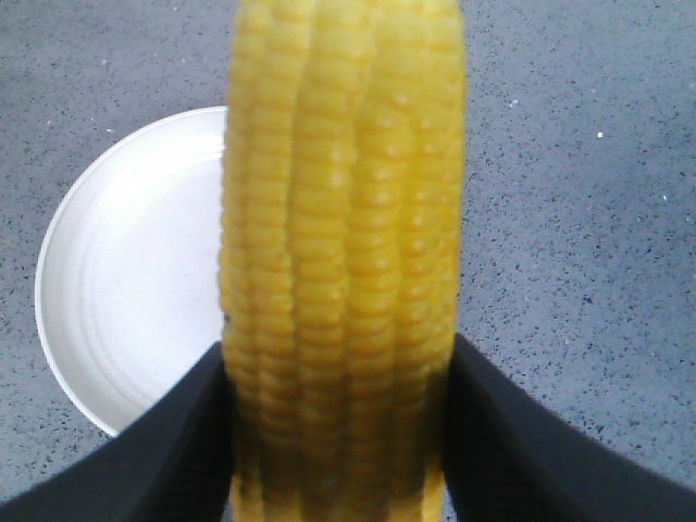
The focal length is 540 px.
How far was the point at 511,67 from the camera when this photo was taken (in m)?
0.372

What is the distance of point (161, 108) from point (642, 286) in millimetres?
320

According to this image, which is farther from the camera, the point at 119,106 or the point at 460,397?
the point at 119,106

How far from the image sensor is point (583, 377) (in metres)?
0.299

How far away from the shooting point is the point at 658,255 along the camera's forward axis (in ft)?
1.063

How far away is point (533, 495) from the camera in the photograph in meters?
0.062

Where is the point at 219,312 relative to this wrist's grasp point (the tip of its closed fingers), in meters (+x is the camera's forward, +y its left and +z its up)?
(0.185, 0.067, -0.012)

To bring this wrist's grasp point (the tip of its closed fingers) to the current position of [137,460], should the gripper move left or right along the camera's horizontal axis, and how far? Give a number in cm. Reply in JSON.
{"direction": "left", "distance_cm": 2.7}

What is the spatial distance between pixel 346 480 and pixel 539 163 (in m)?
0.294

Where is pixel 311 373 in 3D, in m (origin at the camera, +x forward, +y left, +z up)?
(0.093, 0.004, -0.023)

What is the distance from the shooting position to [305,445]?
9.7cm

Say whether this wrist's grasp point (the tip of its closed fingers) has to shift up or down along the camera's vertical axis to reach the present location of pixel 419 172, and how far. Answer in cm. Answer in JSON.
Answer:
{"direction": "up", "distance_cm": 4.1}

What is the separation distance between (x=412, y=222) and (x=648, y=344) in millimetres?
278

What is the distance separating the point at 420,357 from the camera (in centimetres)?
9.6

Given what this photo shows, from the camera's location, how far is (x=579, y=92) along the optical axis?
1.197 ft

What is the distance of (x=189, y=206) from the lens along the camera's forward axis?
32.8 centimetres

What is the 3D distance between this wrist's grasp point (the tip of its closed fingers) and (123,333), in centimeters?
21.5

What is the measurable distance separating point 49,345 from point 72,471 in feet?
0.771

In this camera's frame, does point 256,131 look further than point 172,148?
No

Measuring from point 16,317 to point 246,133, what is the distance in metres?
0.283

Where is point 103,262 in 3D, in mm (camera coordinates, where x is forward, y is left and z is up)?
(312, 134, -14)

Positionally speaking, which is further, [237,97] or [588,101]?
[588,101]

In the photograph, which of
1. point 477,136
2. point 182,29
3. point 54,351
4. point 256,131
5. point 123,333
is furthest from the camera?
point 182,29

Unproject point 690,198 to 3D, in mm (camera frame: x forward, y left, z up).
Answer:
(338, -221, 25)

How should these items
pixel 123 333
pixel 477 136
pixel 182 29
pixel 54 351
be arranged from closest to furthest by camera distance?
pixel 54 351 < pixel 123 333 < pixel 477 136 < pixel 182 29

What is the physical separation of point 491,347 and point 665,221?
13.8 cm

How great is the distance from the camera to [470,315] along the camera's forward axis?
0.310 metres
